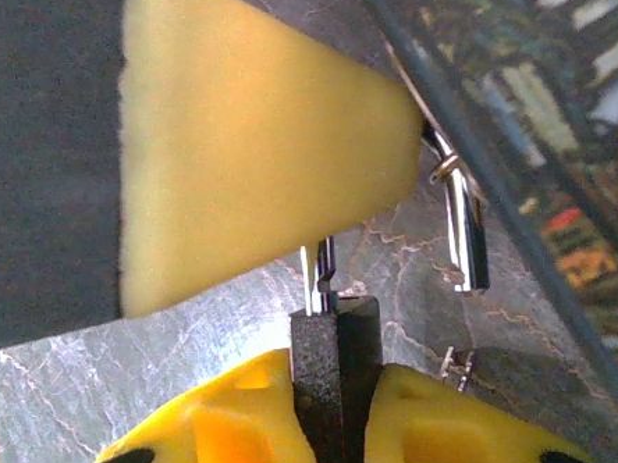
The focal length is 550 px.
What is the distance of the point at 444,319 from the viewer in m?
0.117

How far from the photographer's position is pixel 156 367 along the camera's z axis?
0.153 m

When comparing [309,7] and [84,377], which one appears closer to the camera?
[309,7]

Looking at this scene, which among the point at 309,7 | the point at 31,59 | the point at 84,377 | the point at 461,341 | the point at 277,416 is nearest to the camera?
the point at 31,59

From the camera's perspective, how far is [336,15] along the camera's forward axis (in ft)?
0.440

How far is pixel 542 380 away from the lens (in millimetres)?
107

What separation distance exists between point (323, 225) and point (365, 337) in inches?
1.20

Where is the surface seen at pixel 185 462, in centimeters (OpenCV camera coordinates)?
(-1.4, 2.6, 6.5)

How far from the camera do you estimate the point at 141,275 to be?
5.4 cm

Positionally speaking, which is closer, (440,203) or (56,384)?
(440,203)

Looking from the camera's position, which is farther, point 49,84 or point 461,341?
point 461,341

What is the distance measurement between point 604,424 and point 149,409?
111mm

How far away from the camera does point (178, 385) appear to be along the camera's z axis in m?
0.149

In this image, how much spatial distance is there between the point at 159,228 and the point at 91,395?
0.420ft

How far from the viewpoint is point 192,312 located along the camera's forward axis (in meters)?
0.148

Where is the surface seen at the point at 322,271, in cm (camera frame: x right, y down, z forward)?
(0.2, 0.6, 8.3)

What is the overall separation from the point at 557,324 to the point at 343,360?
0.052 metres

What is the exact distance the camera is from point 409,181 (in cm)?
7.2

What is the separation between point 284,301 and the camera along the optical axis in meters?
0.136

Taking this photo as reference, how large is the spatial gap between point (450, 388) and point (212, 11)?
61mm

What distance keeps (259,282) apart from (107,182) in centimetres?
9.0

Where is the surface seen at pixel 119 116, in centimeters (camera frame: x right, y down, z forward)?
(-1.7, -1.1, 5.0)

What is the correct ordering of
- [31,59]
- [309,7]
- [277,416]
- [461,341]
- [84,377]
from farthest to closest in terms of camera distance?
1. [84,377]
2. [309,7]
3. [461,341]
4. [277,416]
5. [31,59]
